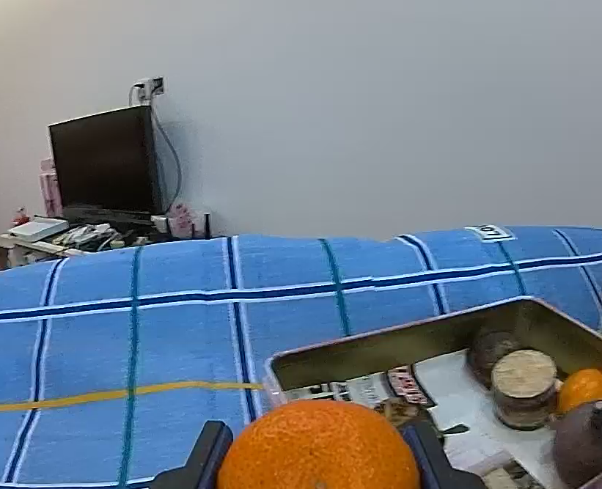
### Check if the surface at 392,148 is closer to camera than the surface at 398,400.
no

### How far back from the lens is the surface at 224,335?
approx. 0.317 m

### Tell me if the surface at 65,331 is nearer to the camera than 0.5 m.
yes

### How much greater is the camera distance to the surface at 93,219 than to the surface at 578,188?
approx. 0.945 m

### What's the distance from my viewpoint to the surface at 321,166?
approx. 1.449 m

